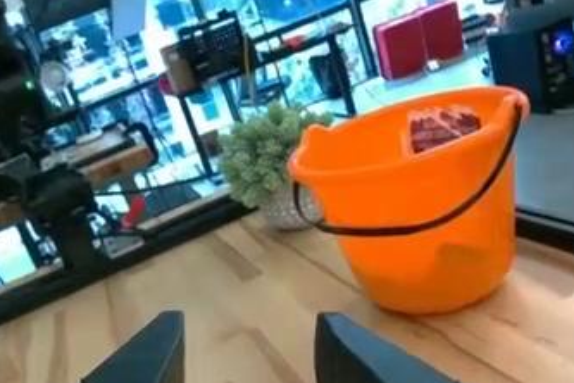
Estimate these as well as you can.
lateral correction for the orange bucket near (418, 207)	12 centimetres to the right.
forward gap from the jaw tips along the gripper's pointing direction to the orange bucket	24 centimetres.
